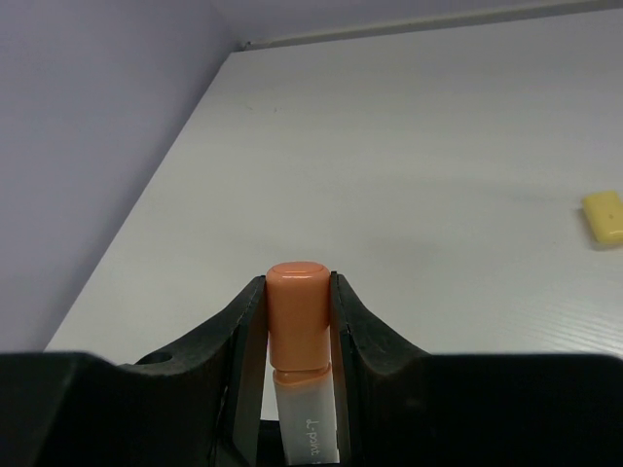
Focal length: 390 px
The point at (523, 448) nearer to the lens than the point at (24, 310)?
yes
At what distance from the camera does the point at (225, 21) appear? [cm] Reply in plain English.
Approximately 69.1 cm.
The point at (193, 216) and the point at (244, 413): which is further from the camera? Reply in plain English.
The point at (193, 216) is farther.
Find the distance between the point at (223, 233) and the camera. [cm] Reply in plain English.
Close to 47.2 cm.
Distance of the point at (414, 108) from the lens? [cm] Reply in plain English.
43.4 cm or so.
